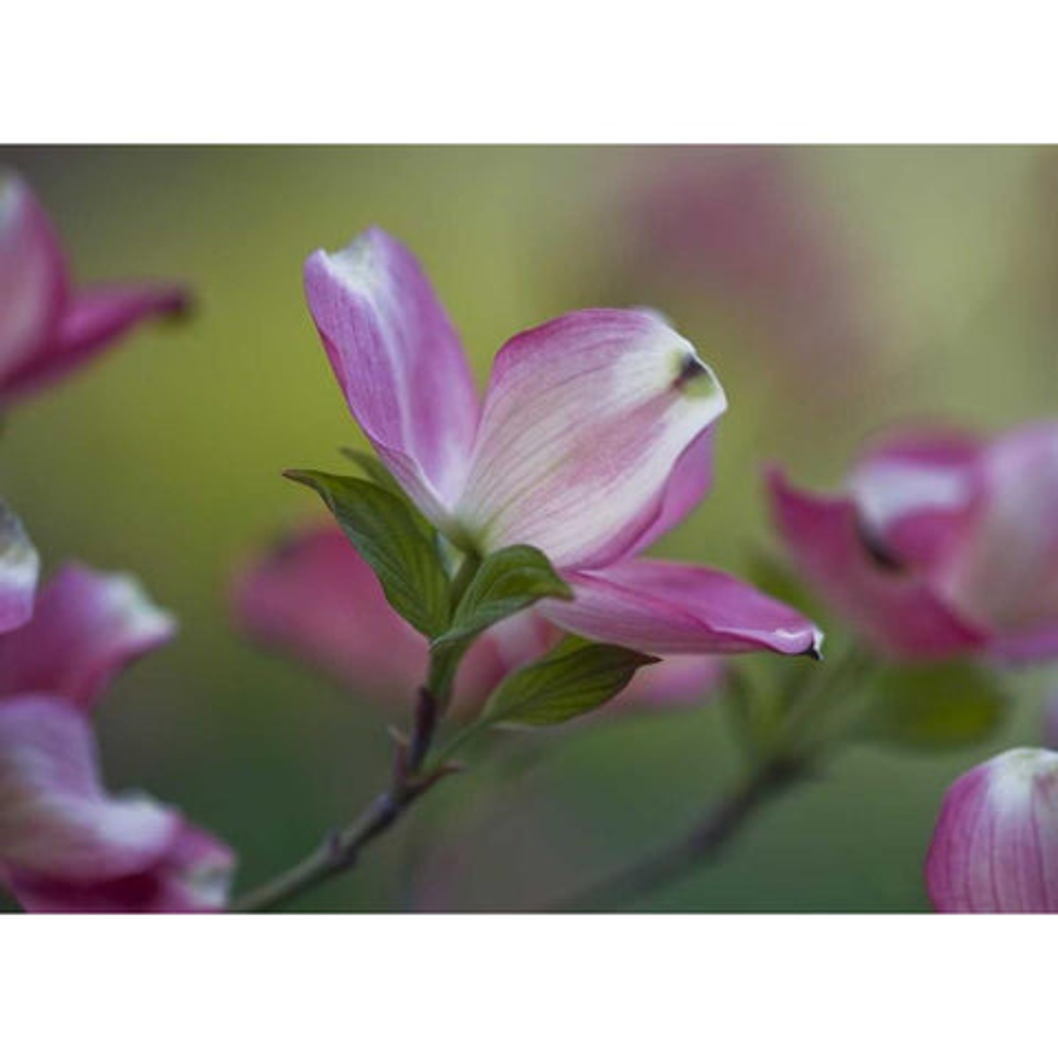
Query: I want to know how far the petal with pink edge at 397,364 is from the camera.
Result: Depth: 0.364 m.
